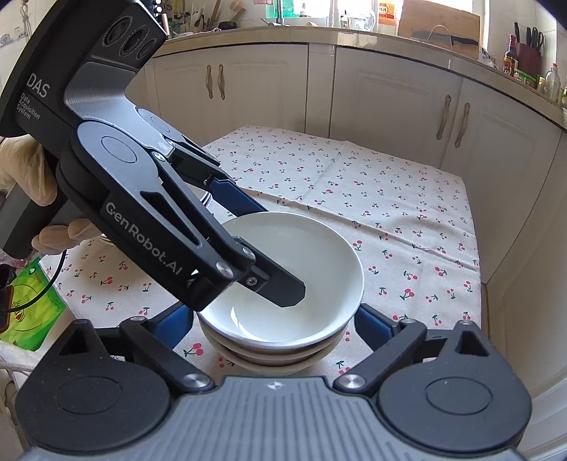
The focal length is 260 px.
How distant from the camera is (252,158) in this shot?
497 millimetres

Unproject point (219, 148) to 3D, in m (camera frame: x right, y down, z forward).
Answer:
(-0.120, -0.208, 0.540)

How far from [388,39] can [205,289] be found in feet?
2.412

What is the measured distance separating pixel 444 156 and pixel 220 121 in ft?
2.717

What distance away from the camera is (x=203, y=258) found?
3.47 inches

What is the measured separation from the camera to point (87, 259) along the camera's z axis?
292mm

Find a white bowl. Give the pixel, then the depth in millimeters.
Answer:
(304,255), 170 millimeters

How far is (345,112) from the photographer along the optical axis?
0.716 metres

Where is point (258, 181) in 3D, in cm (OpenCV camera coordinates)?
(-2.6, -10.5, 43.0)

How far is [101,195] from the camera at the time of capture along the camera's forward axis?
0.076 metres

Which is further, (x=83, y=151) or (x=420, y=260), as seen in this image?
(x=420, y=260)

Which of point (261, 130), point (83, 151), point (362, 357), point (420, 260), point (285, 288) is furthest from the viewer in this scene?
point (261, 130)

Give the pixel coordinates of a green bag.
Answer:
[42, 313]

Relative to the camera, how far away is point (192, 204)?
0.331 feet

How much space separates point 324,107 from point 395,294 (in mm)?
689

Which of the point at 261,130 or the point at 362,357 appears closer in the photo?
the point at 362,357

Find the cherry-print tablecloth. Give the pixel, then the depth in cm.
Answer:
(389, 198), 39.0 cm

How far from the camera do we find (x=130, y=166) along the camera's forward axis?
0.086 metres

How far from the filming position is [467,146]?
56.8 centimetres

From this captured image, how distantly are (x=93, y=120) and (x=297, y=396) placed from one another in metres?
0.126
